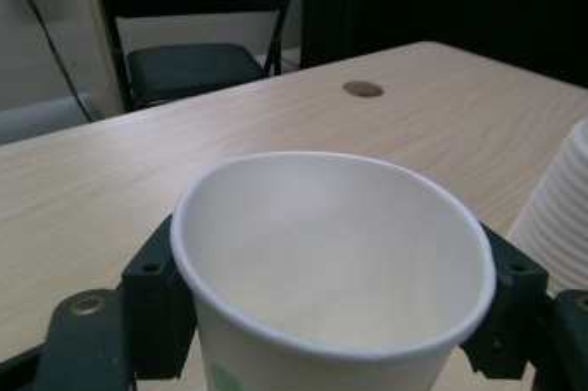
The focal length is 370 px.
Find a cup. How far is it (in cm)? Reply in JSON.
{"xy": [326, 259], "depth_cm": 10.2}
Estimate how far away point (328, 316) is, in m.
0.109
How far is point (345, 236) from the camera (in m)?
0.099
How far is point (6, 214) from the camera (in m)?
0.253
